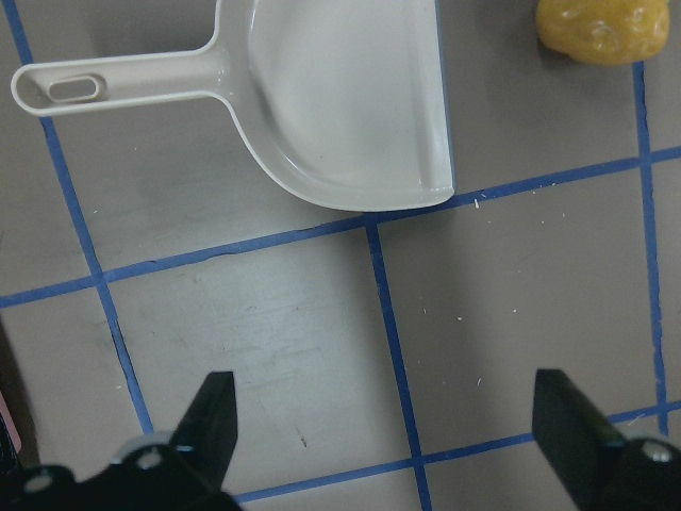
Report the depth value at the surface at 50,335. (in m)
0.438 meters
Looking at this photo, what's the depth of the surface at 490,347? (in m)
0.455 meters
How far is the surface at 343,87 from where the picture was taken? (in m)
0.398 meters
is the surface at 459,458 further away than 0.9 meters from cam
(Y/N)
N
